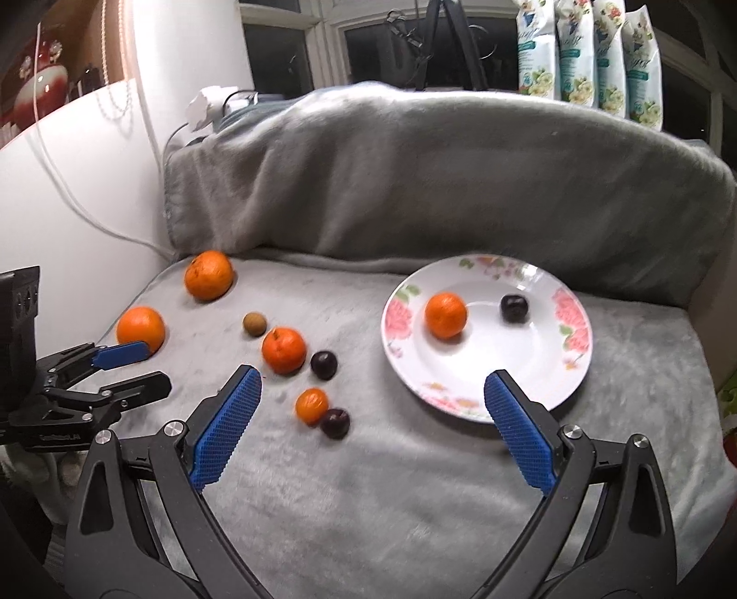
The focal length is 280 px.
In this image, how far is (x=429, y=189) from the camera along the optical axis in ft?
0.832

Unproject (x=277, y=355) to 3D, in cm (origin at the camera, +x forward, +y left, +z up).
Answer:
(22.4, 7.7, -5.4)

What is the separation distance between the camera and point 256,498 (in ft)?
0.482

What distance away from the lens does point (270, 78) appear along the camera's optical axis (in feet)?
2.149

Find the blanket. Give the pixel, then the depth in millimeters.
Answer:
[414, 497], 142 millimeters

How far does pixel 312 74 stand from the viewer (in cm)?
79.4

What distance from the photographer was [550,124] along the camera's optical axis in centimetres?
17.5

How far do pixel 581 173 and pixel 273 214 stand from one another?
346 millimetres

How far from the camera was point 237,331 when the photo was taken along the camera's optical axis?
28.8 centimetres

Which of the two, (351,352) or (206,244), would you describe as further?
(206,244)

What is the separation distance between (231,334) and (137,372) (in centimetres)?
14.7

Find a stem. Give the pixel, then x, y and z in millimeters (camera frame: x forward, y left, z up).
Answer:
(275, 333), at (233, 82, -37)

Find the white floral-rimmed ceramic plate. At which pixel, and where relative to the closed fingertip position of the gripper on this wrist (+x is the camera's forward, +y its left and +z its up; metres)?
[547,369], offset (0.053, -0.136, -0.024)

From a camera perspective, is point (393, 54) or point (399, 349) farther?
point (393, 54)

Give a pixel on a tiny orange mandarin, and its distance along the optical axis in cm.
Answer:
(312, 406), 19.1 cm

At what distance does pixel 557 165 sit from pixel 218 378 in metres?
0.373

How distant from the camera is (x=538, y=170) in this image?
0.672ft

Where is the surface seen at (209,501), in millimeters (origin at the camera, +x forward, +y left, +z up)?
(141, 119, -156)

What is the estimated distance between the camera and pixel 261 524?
0.130 m

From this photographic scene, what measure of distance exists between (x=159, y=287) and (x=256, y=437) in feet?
1.184

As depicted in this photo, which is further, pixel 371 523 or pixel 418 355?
pixel 418 355
